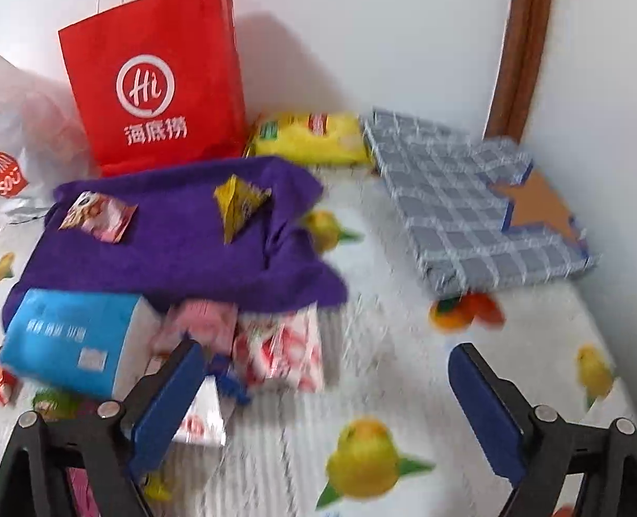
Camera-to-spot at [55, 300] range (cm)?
21.1
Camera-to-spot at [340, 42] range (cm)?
41.7
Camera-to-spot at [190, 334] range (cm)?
24.1
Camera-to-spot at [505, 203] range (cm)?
37.2
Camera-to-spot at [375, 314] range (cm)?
28.0
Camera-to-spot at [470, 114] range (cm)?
52.1
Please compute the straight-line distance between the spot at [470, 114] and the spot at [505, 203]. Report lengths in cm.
25.5
